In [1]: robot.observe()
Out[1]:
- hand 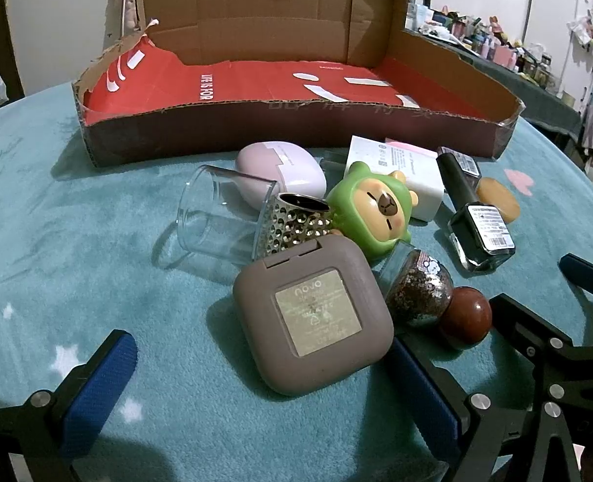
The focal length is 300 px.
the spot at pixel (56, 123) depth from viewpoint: 23.0 cm
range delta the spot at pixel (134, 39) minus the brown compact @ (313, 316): 14.6 cm
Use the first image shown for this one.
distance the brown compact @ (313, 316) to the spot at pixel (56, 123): 33.1 cm
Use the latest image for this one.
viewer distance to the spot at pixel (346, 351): 9.1 cm
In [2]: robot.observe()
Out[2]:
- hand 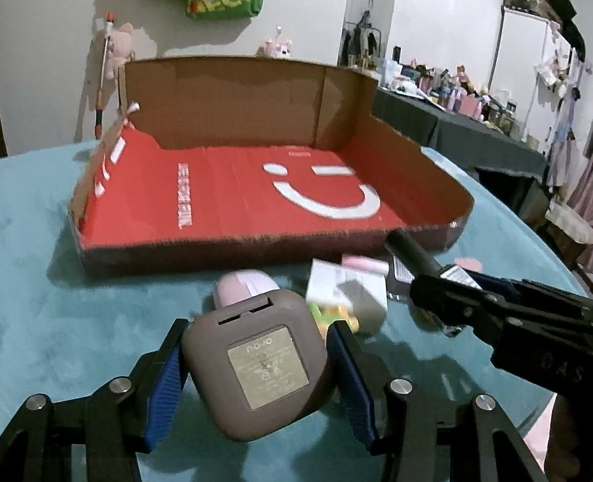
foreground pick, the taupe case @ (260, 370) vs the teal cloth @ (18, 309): The taupe case
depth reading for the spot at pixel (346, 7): 122.9 cm
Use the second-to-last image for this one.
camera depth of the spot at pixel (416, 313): 10.7 cm
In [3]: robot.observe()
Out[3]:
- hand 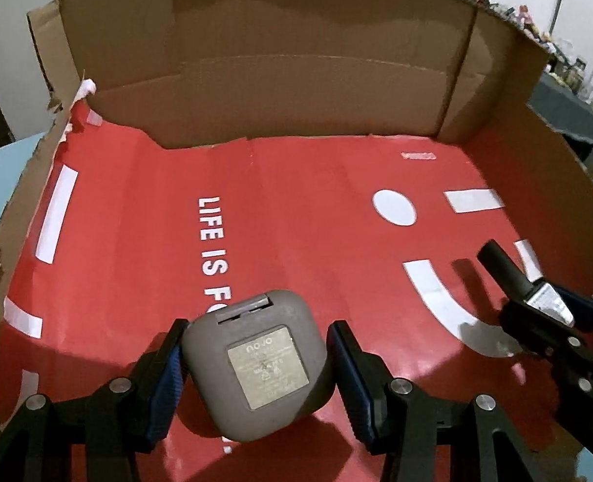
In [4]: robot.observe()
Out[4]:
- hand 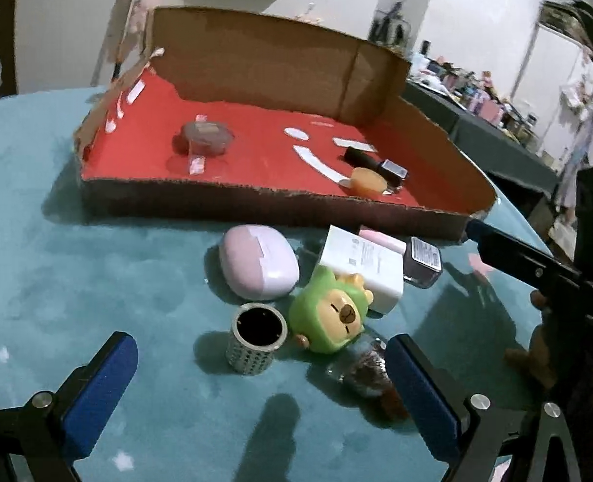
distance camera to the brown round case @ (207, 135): 26.3 cm
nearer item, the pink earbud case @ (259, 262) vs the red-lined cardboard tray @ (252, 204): The pink earbud case
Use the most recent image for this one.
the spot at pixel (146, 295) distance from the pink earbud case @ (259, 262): 6.7 cm
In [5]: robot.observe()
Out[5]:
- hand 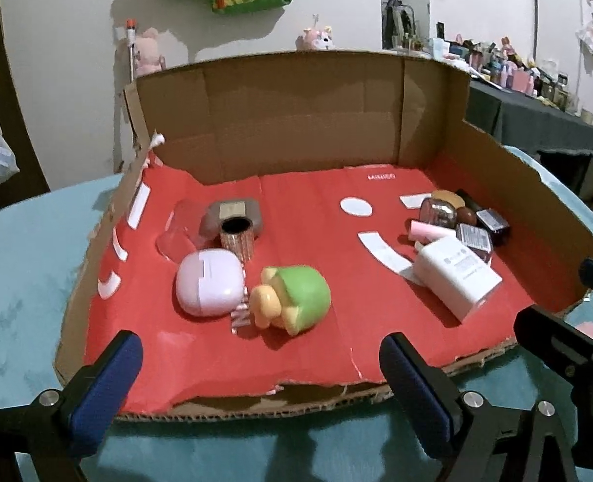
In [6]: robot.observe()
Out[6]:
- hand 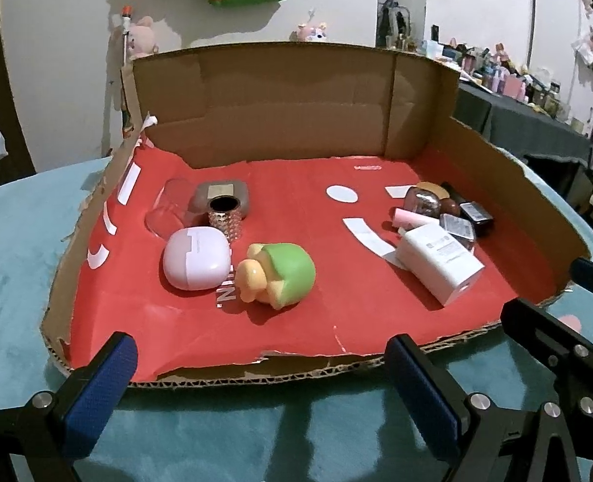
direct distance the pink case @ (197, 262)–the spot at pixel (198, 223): 5.5 cm
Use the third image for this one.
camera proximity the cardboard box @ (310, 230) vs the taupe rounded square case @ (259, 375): The taupe rounded square case
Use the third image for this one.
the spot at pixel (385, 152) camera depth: 22.8 cm
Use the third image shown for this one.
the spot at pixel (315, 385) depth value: 9.5 cm
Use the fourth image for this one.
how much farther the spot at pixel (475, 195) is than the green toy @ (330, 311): 13.2 cm
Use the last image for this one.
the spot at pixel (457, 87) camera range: 28.8 cm
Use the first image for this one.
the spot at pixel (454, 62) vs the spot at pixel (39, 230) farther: The spot at pixel (454, 62)
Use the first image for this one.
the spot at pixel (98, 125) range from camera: 14.3 cm
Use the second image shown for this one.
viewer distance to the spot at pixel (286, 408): 8.7 cm
